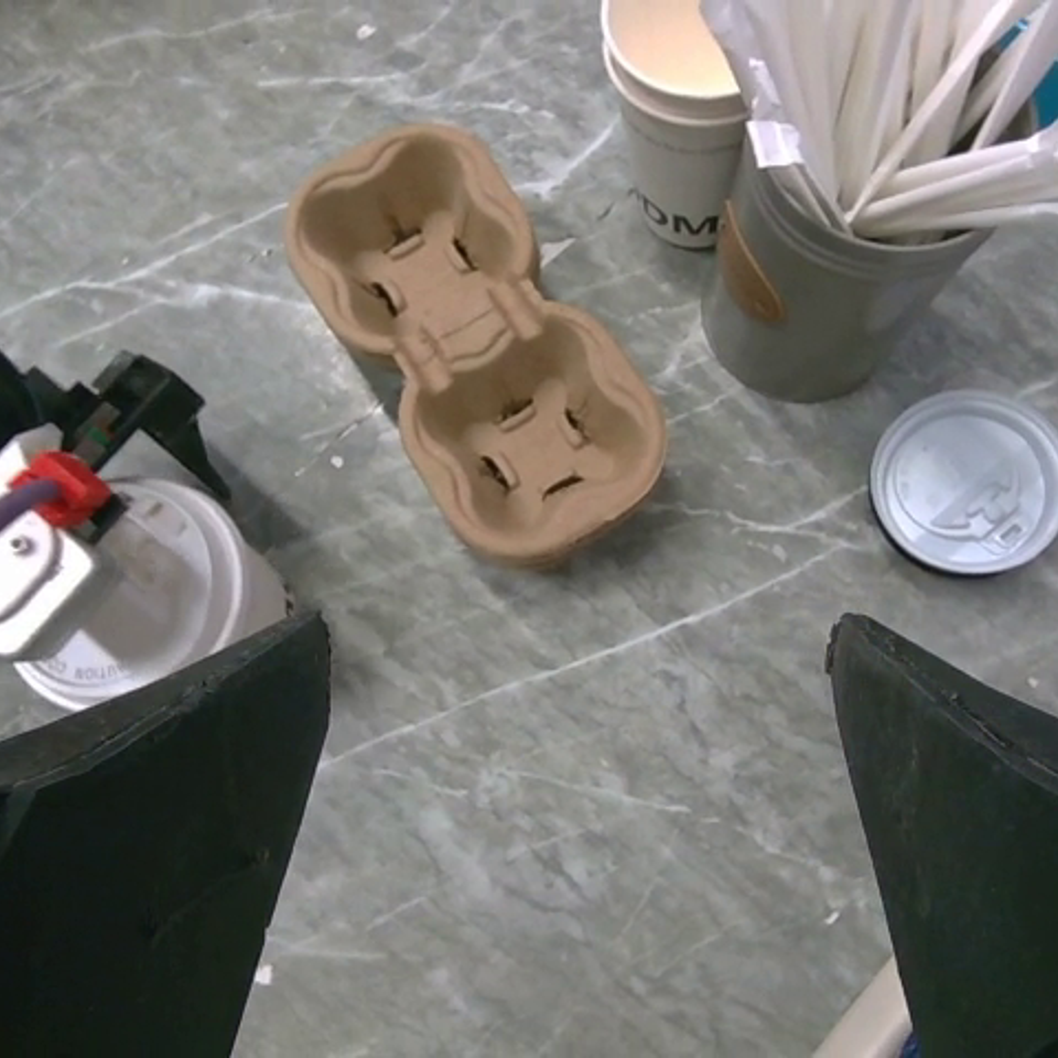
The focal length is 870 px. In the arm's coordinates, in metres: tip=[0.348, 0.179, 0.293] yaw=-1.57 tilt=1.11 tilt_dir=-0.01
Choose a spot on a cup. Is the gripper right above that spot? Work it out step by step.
Cup: at (679, 100)
Spot straight below the gripper: (592, 694)
Gap right in the image: about 0.034 m
Gap up in the image: about 0.232 m
Image right, in the arm's axes = (cos(yaw), sin(yaw)) = (cos(-1.57), sin(-1.57)) = (0.001, -1.000)
Image up, in the arm's axes = (-sin(yaw), cos(yaw)) = (1.000, 0.001)
Move = gap right * image right + gap up * image up = 0.034 * (0.001, -1.000) + 0.232 * (1.000, 0.001) = (0.232, -0.034) m
Goal = tip + move = (0.348, 0.179) + (0.232, -0.034) = (0.580, 0.145) m
Length of the move = sqrt(0.232^2 + (-0.034)^2) = 0.234 m
Lined up (within 0.02 m)? 0.234 >= 0.02, so no
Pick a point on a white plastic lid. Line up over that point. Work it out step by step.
White plastic lid: at (970, 472)
Spot straight below the gripper: (592, 694)
Gap right in the image: about 0.187 m
Gap up in the image: about 0.108 m
Image right, in the arm's axes = (cos(yaw), sin(yaw)) = (cos(-1.57), sin(-1.57)) = (0.001, -1.000)
Image up, in the arm's axes = (-sin(yaw), cos(yaw)) = (1.000, 0.001)
Move = gap right * image right + gap up * image up = 0.187 * (0.001, -1.000) + 0.108 * (1.000, 0.001) = (0.108, -0.187) m
Goal = tip + move = (0.348, 0.179) + (0.108, -0.187) = (0.456, -0.008) m
Length of the move = sqrt(0.108^2 + (-0.187)^2) = 0.216 m
Lined up before moving (within 0.02 m)? 0.216 >= 0.02, so no
